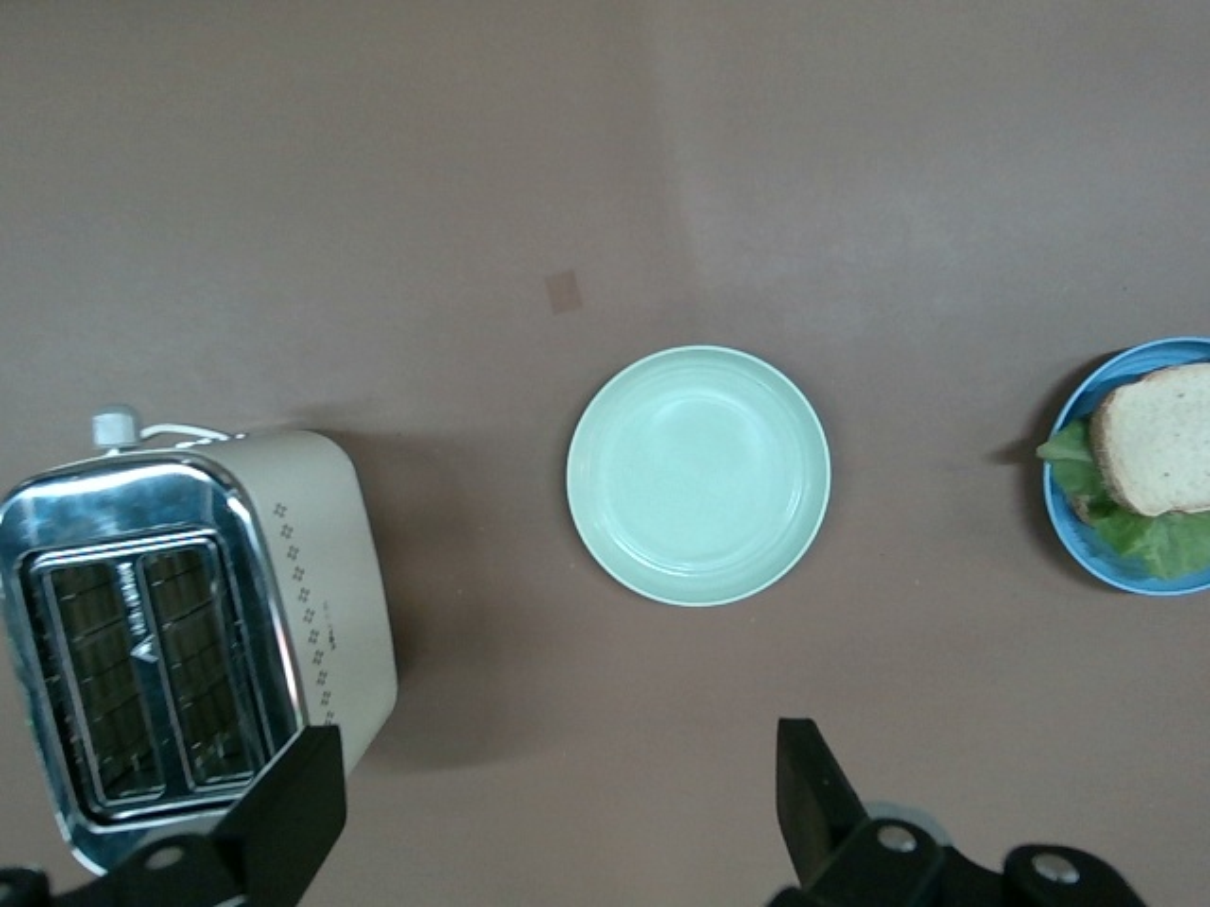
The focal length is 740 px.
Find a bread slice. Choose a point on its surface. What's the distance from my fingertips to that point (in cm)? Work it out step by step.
Where the fingertips would meet: at (565, 738), depth ≈ 16.4 cm
Bread slice: at (1148, 429), depth ≈ 51.6 cm
Ahead = object depth - fingertip depth = 51.6 - 16.4 = 35.2 cm
Right of the fingertips ≈ 39.2 cm
Down from the fingertips ≈ -8.5 cm
Total distance = √(ahead² + right² + down²) = √(35.2² + 39.2² + (-8.5)²) = 53.4 cm
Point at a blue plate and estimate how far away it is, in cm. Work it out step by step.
Location: (700, 471)
Edge pixels: (568, 476), (829, 476)
Size in the image = 829 - 568 = 261 px
Physical size ≈ 19.8 cm
Distance = focal length × physical size / size in the image = 740 × 19.8 / 261 = 56.1 cm
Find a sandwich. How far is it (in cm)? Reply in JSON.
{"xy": [1127, 463], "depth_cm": 51.5}
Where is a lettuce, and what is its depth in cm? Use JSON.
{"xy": [1169, 543], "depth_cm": 54.4}
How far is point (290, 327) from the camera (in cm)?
56.5
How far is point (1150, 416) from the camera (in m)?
0.516
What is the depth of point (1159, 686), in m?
0.594
